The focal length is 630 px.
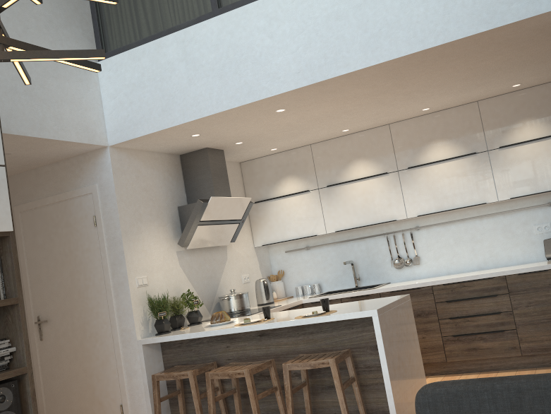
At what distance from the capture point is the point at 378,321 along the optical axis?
402 centimetres

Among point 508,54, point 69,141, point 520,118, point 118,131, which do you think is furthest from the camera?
point 520,118

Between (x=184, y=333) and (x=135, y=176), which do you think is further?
(x=135, y=176)

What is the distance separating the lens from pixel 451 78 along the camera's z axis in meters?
4.71

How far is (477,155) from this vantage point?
5738 mm

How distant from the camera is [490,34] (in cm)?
380

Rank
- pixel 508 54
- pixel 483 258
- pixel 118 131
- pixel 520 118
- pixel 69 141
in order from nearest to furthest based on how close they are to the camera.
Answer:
1. pixel 508 54
2. pixel 69 141
3. pixel 118 131
4. pixel 520 118
5. pixel 483 258

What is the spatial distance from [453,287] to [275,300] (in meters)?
1.94

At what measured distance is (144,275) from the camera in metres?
5.13

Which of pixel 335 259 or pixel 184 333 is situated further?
pixel 335 259

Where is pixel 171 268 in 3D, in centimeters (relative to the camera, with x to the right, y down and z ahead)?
(-91, 53, 545)

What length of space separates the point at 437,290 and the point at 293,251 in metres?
1.84

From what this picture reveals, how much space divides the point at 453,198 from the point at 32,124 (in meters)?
3.69

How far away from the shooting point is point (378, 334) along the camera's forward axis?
402 centimetres

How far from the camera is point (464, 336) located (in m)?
5.54

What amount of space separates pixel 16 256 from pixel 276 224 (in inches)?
133

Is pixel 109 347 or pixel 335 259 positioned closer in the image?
pixel 109 347

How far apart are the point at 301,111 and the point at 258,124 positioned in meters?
0.41

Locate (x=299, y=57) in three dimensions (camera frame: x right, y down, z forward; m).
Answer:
(0.16, -1.02, 4.27)

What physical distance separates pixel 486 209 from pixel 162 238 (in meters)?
3.08

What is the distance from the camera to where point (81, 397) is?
16.9ft

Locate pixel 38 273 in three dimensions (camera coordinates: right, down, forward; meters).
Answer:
(-2.02, 0.56, 5.39)

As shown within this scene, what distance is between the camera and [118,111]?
16.4ft
